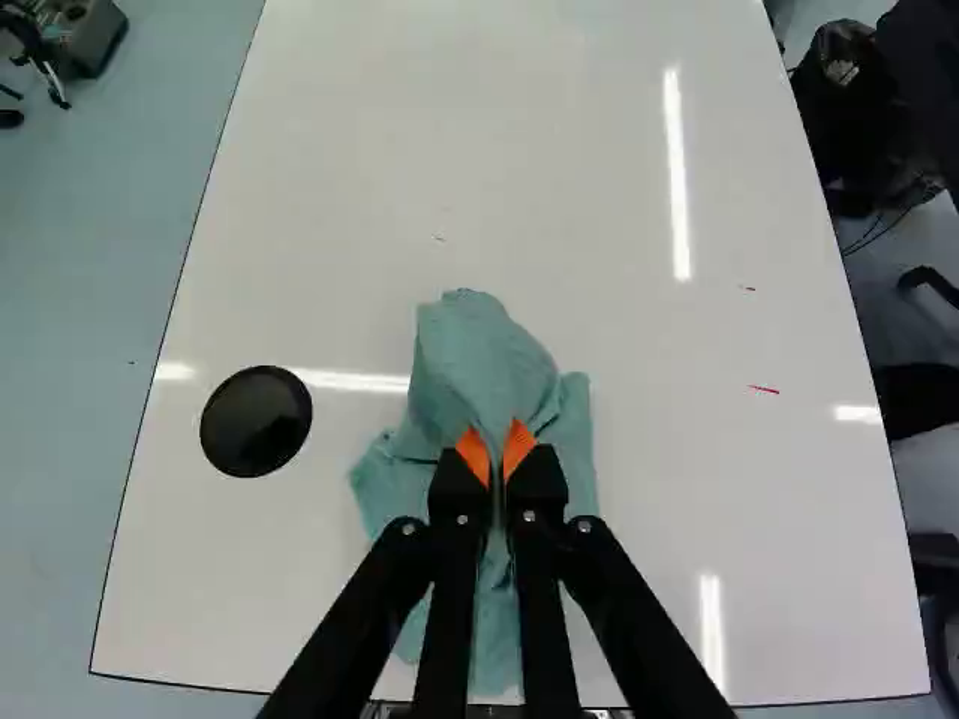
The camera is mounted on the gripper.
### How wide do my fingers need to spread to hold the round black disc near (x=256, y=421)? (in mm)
89 millimeters

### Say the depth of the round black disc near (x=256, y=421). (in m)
0.276 meters

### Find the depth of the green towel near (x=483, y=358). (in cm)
18.5 centimeters

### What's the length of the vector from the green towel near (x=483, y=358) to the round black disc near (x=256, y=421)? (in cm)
20.6 centimeters

